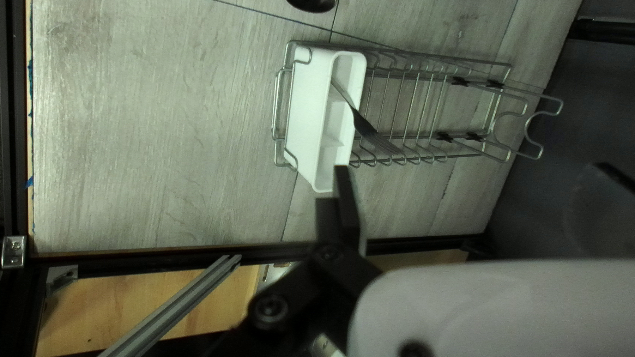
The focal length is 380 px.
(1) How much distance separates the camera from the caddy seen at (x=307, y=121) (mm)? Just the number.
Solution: 428
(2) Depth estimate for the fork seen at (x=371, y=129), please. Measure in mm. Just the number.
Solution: 405
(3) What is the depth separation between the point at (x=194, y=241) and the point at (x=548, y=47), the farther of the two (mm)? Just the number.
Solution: 161
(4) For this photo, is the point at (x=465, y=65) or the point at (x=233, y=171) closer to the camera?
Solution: point at (x=233, y=171)
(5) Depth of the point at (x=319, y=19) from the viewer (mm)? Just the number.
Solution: 461
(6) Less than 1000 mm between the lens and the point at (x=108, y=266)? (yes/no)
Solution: Yes
